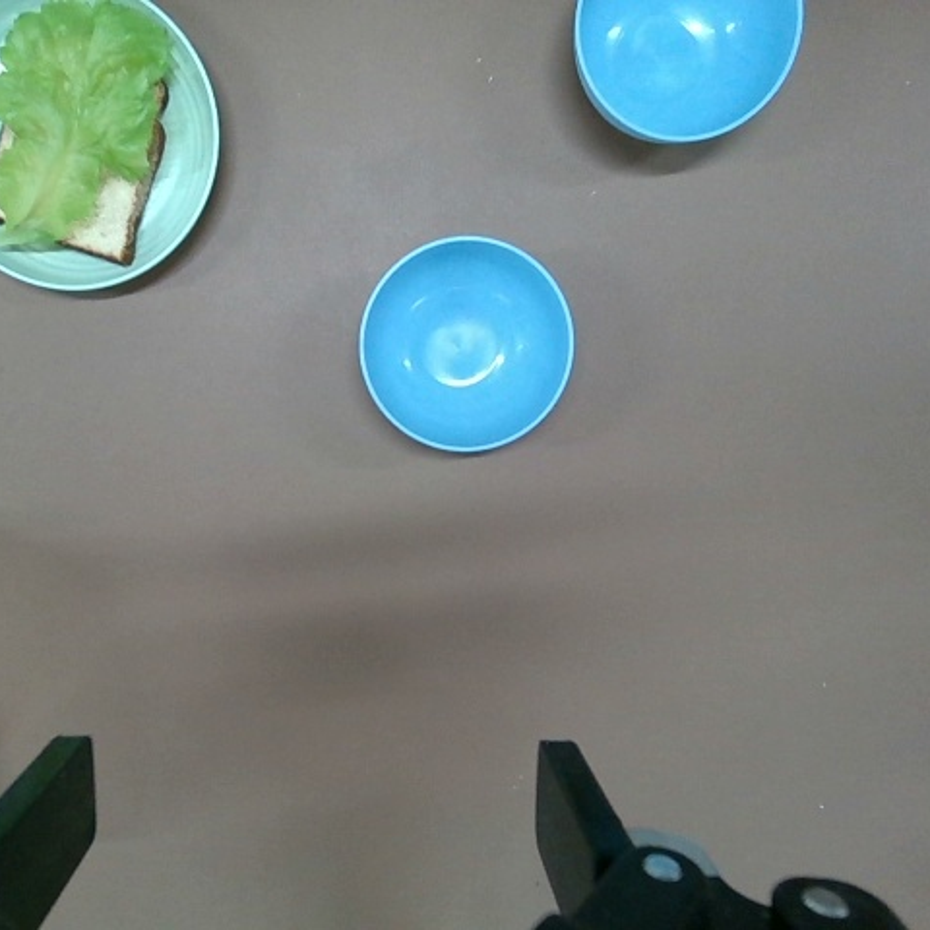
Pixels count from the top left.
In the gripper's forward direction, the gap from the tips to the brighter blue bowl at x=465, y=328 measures 35.7 cm.
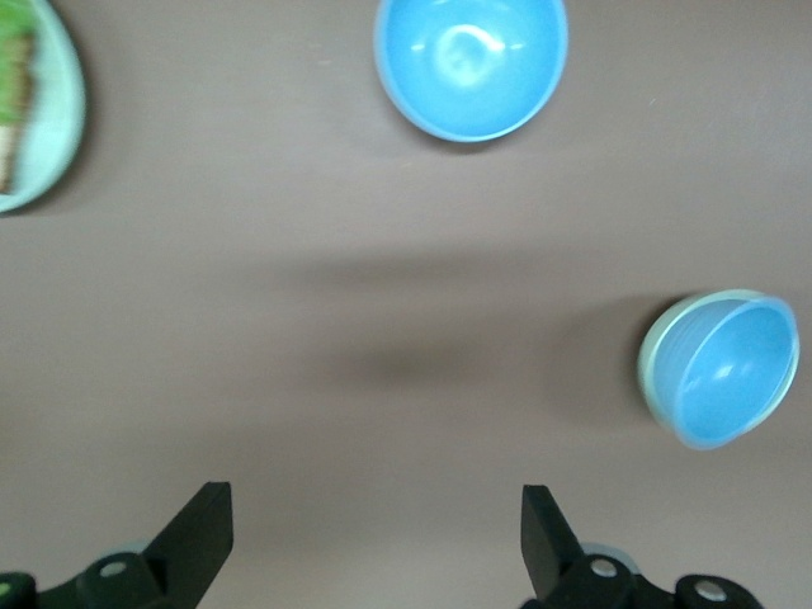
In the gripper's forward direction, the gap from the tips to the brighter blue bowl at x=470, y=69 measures 25.2 cm.
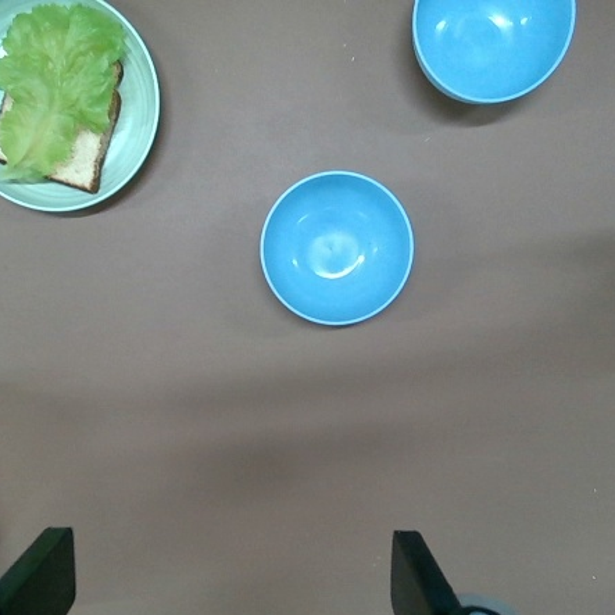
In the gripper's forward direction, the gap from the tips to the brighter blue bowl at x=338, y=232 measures 35.7 cm.
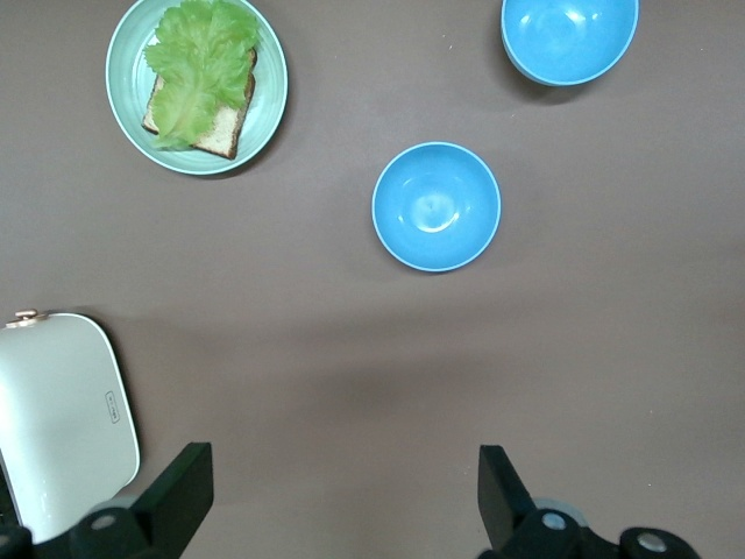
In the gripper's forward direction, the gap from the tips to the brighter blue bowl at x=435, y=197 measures 35.7 cm.
